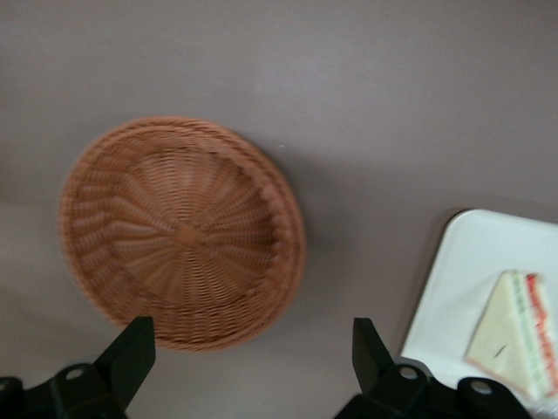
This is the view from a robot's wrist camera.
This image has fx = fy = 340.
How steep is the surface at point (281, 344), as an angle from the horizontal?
Around 0 degrees
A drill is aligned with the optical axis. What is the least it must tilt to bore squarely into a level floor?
Around 16 degrees
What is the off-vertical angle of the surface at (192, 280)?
Around 89 degrees
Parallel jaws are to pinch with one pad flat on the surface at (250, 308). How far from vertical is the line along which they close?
Around 51 degrees
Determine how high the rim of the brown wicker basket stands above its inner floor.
Around 4.8 cm
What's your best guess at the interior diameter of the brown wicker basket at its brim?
Around 27.3 cm
